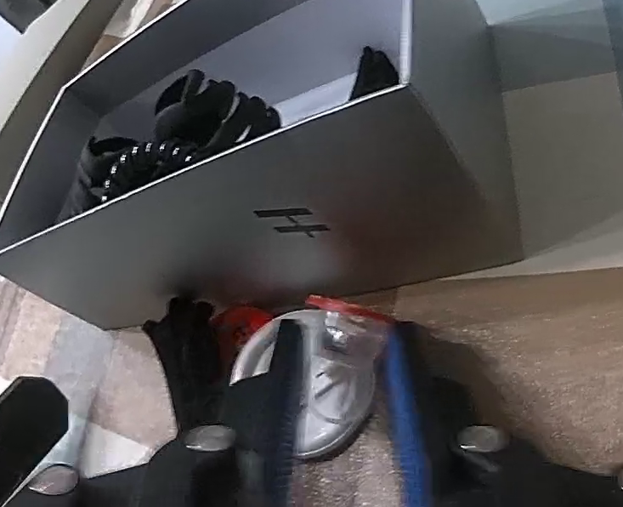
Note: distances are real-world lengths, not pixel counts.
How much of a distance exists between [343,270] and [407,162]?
4.9 cm

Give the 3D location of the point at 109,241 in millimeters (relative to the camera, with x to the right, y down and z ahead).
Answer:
(-59, -3, 144)

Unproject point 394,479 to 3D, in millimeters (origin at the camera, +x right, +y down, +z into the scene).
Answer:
(19, 55, 119)

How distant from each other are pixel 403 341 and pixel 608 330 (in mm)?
47

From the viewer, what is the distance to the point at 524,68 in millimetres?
151

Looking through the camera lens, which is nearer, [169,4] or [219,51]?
[219,51]

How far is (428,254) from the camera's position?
128 millimetres

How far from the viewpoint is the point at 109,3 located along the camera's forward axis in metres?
0.466

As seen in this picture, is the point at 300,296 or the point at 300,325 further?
the point at 300,296

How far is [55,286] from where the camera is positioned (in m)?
0.186

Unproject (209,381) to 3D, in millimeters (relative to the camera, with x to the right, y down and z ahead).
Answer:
(-30, 38, 150)

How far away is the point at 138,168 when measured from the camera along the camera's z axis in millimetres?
180

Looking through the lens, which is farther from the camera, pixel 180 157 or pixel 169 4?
pixel 169 4

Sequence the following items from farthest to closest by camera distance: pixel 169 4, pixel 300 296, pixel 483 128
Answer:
pixel 169 4
pixel 300 296
pixel 483 128

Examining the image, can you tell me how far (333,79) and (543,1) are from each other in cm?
8.9

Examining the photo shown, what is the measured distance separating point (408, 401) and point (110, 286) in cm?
12.2

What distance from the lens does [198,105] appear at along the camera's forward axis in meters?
0.176

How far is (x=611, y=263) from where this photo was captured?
11.0cm

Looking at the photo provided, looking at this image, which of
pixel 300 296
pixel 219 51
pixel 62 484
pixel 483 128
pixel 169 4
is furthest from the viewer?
pixel 169 4

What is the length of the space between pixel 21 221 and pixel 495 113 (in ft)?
0.613

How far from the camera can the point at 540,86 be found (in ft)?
0.473

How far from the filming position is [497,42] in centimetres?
16.4

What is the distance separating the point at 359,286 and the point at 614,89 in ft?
0.310
